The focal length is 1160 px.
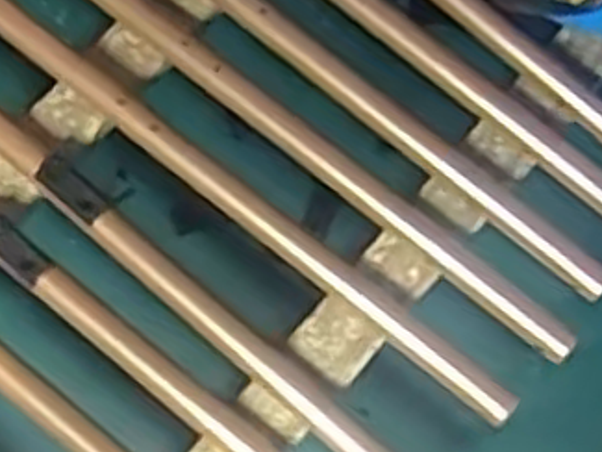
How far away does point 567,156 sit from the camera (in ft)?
1.81

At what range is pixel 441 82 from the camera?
0.56m

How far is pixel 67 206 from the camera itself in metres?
0.51

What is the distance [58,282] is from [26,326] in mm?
63

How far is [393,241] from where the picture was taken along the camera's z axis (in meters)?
0.54

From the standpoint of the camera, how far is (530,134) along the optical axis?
1.817ft

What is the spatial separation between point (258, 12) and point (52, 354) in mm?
194

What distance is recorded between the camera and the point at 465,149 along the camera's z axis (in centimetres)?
55.4

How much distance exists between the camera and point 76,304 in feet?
1.68

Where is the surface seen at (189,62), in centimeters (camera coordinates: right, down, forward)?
(-5.2, -7.7, 53.9)

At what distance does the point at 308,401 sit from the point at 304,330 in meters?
0.03

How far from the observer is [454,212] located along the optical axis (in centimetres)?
54.6

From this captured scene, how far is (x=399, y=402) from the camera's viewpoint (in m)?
0.59

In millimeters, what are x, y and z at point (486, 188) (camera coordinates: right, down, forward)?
(86, -18, 547)

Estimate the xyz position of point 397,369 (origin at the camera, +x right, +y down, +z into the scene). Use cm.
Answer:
(4.8, 7.1, 59.0)
